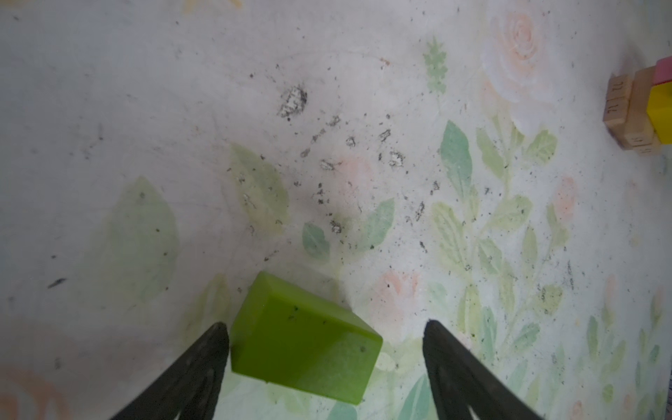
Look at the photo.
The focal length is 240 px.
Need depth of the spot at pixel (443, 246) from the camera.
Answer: 16.7 centimeters
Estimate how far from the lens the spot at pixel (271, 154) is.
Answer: 11.6 centimeters
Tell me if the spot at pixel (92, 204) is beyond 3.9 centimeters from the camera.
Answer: Yep
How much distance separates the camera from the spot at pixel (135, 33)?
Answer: 9.3 centimeters
